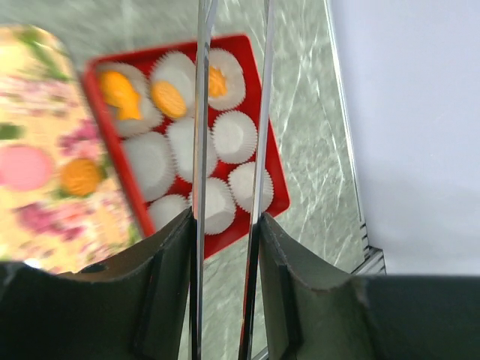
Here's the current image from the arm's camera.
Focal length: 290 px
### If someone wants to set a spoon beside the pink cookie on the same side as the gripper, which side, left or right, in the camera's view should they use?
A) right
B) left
A

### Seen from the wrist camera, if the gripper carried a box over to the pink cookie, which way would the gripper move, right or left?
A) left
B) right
A

